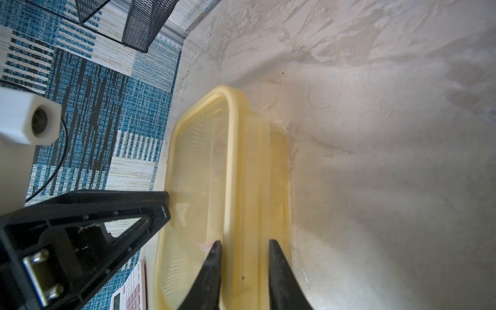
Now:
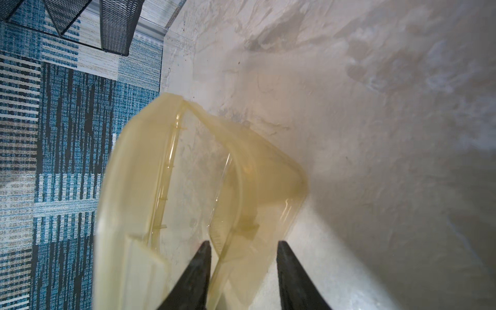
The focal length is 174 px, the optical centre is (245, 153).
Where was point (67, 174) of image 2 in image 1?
[63, 168]
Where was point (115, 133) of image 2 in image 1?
[120, 130]
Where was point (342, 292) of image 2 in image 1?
out of view
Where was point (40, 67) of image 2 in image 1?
[53, 53]
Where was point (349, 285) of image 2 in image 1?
out of view
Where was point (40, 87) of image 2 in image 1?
[49, 73]
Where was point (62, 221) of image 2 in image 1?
hidden
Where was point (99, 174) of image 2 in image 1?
[97, 171]
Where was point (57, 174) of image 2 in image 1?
[53, 167]
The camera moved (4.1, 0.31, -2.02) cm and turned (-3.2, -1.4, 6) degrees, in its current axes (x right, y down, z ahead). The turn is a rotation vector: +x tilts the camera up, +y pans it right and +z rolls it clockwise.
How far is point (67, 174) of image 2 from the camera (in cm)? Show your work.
Same point in image 1: (63, 168)
Lens distortion: small
Corrected for the turn = (63, 168) rotated by (3.2, 1.4, -6) degrees = (75, 176)
Shift in x = 75 − 67 = 8 px, too small to triangulate
Depth by eye ≈ 46.0 cm
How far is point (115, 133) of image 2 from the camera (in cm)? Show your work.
Same point in image 1: (120, 130)
Lens distortion: small
Corrected for the turn = (120, 130) rotated by (3.2, 1.4, -6) degrees = (123, 133)
Shift in x = 123 − 115 = 8 px, too small to triangulate
Depth by eye ≈ 51.3 cm
